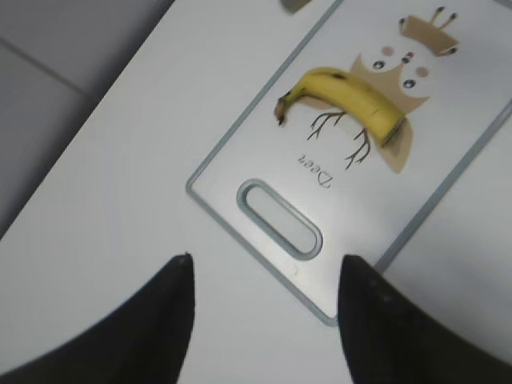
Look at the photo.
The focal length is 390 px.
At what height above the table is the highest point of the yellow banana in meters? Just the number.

0.038

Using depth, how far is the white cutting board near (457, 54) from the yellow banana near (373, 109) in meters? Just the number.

0.110

